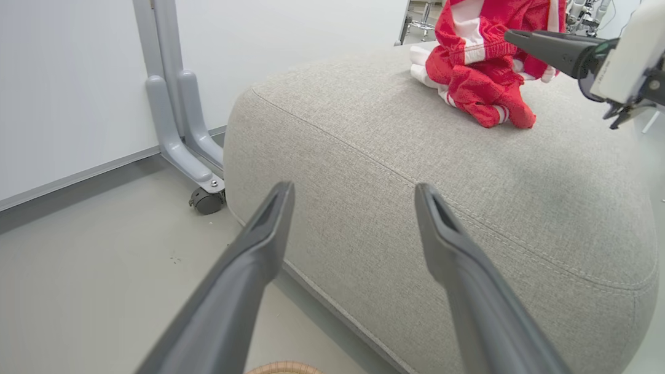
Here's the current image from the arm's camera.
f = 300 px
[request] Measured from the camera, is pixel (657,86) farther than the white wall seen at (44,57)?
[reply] No
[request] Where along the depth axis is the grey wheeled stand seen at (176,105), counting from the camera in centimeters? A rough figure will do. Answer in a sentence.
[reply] It's 67 cm away.
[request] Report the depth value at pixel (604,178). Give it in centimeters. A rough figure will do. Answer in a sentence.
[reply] It's 30 cm away.
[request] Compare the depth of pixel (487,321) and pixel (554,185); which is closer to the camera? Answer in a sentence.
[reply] It looks like pixel (487,321) is nearer.
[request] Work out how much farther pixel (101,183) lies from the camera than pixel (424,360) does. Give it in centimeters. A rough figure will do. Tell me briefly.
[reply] Roughly 35 cm farther from the camera.
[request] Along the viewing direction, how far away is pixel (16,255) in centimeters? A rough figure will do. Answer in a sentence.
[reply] I'd estimate 52 cm.
